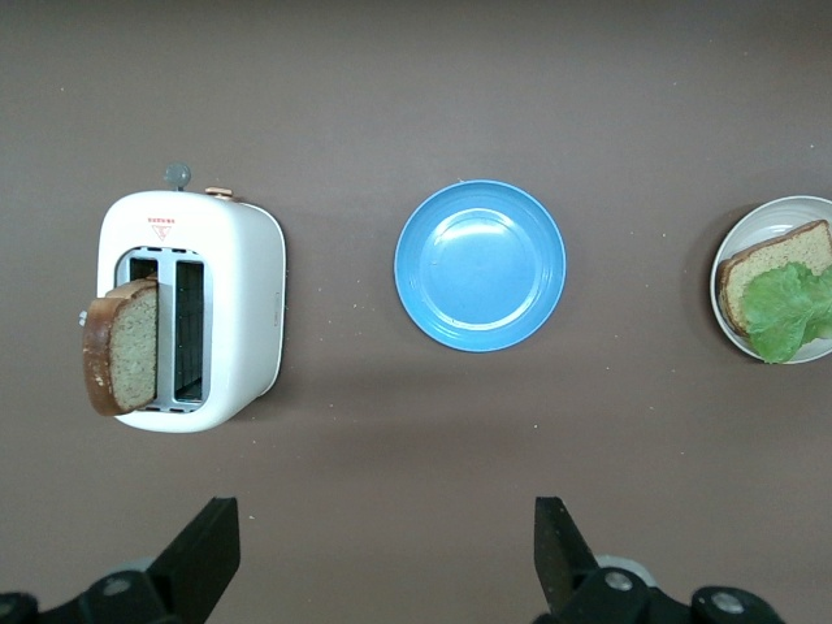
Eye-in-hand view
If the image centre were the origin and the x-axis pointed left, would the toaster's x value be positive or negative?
Positive
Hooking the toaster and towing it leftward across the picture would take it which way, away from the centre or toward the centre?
Away from the centre
